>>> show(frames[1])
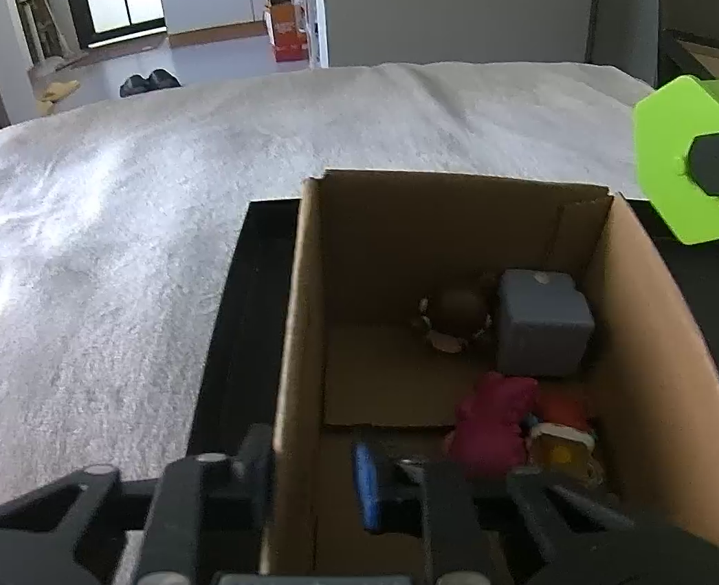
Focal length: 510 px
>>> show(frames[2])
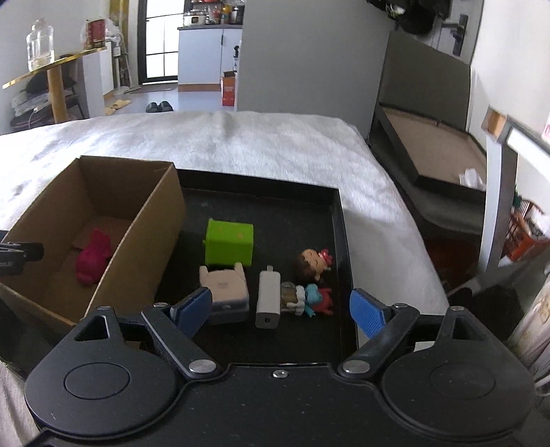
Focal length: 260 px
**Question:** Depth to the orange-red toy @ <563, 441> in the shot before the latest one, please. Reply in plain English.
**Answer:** The depth of the orange-red toy @ <563, 441> in the shot before the latest one is 18.5cm.

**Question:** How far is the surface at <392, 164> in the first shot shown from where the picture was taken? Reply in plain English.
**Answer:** The surface at <392, 164> in the first shot shown lies at roughly 41.8cm from the camera.

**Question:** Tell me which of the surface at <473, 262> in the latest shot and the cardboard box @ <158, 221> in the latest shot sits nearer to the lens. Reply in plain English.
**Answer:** Comparing how far the surface at <473, 262> in the latest shot and the cardboard box @ <158, 221> in the latest shot are from the camera, the nearer is the cardboard box @ <158, 221> in the latest shot.

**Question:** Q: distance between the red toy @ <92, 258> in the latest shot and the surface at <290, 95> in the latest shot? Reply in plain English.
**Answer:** Taking depth into account, the red toy @ <92, 258> in the latest shot and the surface at <290, 95> in the latest shot are 143.0cm apart.

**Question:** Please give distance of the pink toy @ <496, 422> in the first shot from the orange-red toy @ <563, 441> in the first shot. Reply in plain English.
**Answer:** The pink toy @ <496, 422> in the first shot and the orange-red toy @ <563, 441> in the first shot sit about 3.0cm from each other.

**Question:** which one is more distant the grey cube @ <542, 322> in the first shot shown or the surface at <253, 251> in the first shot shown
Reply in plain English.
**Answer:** As for the grey cube @ <542, 322> in the first shot shown and the surface at <253, 251> in the first shot shown, the farther away is the surface at <253, 251> in the first shot shown.

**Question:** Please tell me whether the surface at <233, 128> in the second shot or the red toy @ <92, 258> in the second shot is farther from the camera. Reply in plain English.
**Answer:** Comparing how far the surface at <233, 128> in the second shot and the red toy @ <92, 258> in the second shot are from the camera, the farther is the surface at <233, 128> in the second shot.

